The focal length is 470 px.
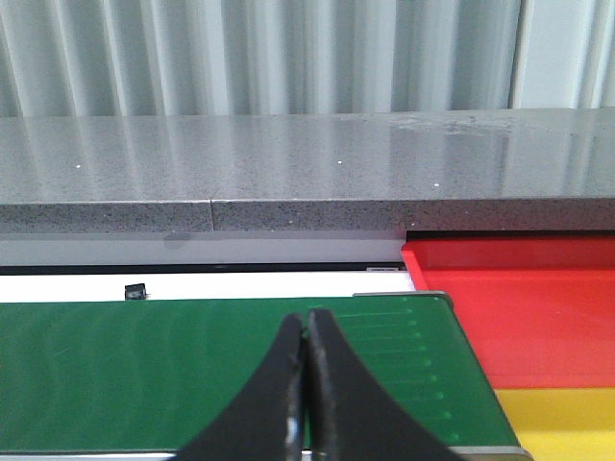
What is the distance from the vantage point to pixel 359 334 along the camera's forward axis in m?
0.334

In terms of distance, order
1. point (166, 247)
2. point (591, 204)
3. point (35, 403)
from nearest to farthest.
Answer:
point (35, 403), point (591, 204), point (166, 247)

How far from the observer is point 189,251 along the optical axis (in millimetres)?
575

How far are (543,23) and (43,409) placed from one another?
1.015 meters

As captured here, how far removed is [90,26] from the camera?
96.5cm

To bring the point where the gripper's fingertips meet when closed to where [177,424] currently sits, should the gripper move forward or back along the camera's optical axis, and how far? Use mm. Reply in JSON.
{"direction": "forward", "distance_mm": 146}

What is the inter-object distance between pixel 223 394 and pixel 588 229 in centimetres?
43.7

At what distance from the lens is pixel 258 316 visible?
1.174ft

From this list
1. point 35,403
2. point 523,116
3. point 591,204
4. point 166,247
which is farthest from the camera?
point 523,116

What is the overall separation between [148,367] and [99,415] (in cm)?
4.3

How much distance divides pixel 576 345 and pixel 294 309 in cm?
25.2

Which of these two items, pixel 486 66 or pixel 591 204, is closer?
pixel 591 204

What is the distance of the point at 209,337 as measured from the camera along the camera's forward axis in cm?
33.5

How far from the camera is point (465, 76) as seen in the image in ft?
3.217

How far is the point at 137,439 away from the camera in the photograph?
253 mm

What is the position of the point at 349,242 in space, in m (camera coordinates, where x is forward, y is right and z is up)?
(0.561, 0.053, -0.027)

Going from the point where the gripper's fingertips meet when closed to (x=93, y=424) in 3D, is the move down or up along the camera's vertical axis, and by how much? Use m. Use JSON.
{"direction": "down", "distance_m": 0.082}

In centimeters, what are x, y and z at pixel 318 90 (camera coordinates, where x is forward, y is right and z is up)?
(97.4, 2.8, 26.4)

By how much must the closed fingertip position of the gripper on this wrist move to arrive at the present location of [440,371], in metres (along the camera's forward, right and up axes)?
(0.180, 0.082, -0.063)

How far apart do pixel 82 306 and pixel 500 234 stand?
430 mm

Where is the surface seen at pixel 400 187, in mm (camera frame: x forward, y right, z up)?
(553, 112, 37)

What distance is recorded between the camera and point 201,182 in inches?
23.26

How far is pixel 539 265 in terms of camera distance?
21.41 inches

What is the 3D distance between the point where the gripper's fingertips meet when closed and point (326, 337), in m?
0.021

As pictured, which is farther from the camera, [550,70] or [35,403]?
[550,70]

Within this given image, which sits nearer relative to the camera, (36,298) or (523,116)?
(36,298)

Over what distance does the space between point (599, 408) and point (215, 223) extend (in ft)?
1.279
